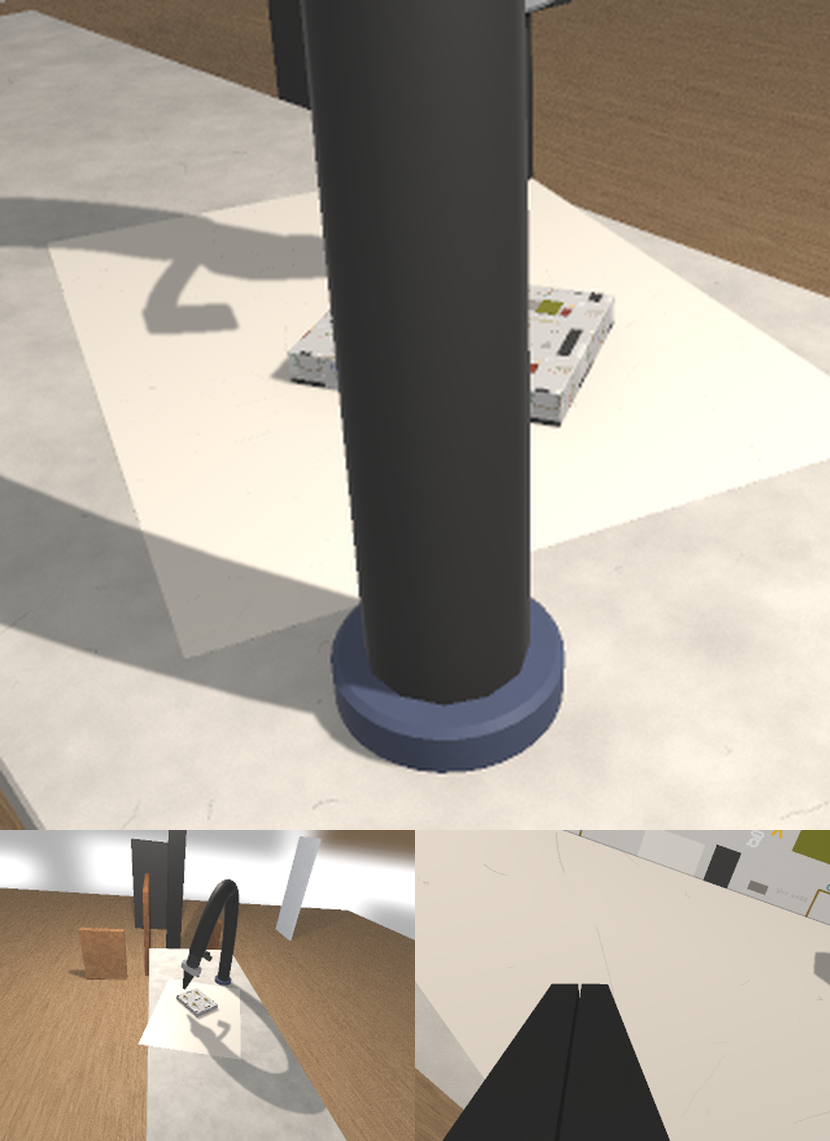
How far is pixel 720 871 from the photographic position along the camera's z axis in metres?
0.21

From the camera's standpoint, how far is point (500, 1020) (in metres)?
0.29

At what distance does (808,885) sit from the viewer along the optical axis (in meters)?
0.20

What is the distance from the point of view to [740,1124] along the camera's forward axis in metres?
0.29

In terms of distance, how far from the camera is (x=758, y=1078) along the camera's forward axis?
27.4 cm

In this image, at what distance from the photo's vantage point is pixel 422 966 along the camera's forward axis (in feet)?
0.92
